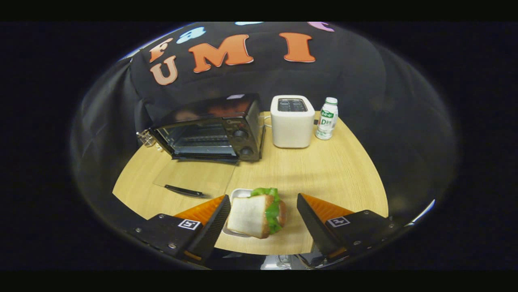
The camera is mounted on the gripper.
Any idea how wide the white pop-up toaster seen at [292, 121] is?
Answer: About 4.6 inches.
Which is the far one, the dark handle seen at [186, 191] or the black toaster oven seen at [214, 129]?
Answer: The black toaster oven.
